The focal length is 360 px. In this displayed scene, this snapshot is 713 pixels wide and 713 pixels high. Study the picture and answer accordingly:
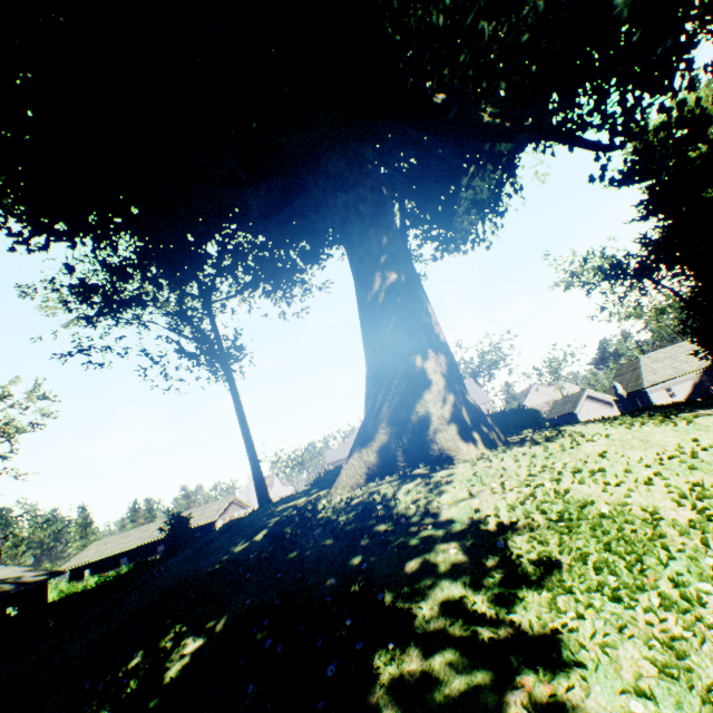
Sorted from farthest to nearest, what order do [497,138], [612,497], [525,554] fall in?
[497,138], [612,497], [525,554]

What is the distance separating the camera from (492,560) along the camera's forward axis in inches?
174

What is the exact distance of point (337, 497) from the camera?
871cm

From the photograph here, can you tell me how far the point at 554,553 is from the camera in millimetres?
4191

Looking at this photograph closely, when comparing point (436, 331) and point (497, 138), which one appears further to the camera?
point (436, 331)

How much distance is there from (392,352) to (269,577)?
5397mm

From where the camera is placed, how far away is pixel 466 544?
4.84 metres

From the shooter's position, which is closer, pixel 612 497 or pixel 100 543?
pixel 612 497

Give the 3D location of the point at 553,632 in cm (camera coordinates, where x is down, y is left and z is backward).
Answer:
(256, -183, -331)

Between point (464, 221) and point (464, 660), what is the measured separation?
14.1 meters

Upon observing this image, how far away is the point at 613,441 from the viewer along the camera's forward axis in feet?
21.8

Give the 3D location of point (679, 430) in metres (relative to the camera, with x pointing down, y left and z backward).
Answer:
(1.36, -5.91, -6.53)

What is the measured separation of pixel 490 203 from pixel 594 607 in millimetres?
13652

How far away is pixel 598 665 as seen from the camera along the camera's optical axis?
2.93m

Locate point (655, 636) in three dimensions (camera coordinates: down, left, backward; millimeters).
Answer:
(2260, -2412, -2875)

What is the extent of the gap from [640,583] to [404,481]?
15.2 ft

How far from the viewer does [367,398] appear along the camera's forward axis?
364 inches

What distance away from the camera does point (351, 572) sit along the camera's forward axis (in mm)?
5477

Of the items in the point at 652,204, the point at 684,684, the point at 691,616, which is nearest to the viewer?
the point at 684,684

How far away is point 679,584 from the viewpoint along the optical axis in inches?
124

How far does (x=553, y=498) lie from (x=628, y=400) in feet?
199

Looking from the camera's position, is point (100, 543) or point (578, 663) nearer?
point (578, 663)

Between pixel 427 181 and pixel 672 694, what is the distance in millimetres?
16896
